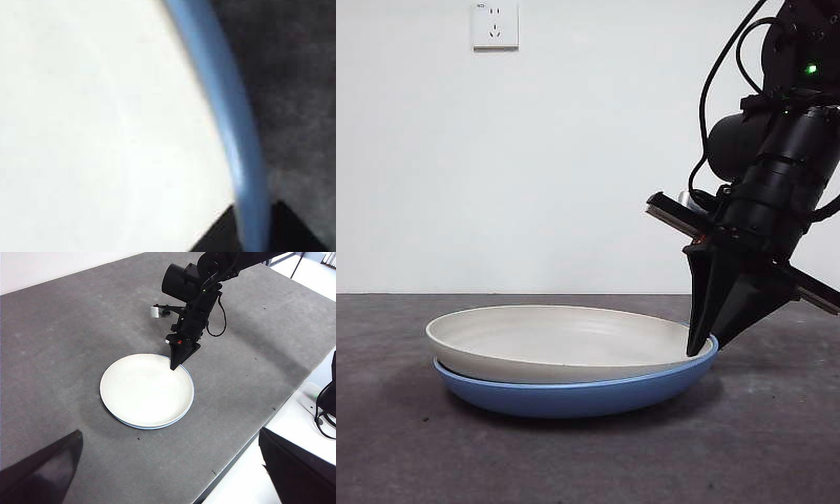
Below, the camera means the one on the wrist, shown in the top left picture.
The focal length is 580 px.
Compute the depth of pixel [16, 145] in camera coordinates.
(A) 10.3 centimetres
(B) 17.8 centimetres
(B) 17.8 centimetres
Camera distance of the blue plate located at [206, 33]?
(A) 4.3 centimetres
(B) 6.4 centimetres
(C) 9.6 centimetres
(C) 9.6 centimetres
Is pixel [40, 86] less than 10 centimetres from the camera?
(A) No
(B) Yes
(A) No
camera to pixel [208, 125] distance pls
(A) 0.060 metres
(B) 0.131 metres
(B) 0.131 metres
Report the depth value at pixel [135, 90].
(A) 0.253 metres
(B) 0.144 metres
(B) 0.144 metres
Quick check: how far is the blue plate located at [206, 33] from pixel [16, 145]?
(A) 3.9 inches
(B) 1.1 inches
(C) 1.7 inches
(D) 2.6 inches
(A) 3.9 inches
